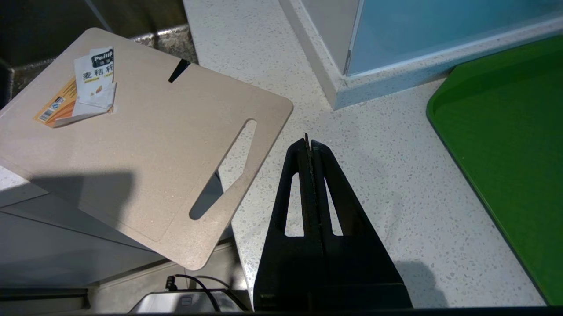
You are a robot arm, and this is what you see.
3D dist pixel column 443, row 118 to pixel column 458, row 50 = 9.1 cm.
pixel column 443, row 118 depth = 37.0 cm.
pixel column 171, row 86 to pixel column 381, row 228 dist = 33.9 cm.
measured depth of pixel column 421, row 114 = 37.4 cm.
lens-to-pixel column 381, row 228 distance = 31.0 cm.
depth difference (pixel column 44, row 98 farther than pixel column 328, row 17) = 7.0 cm.
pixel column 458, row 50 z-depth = 36.6 cm.
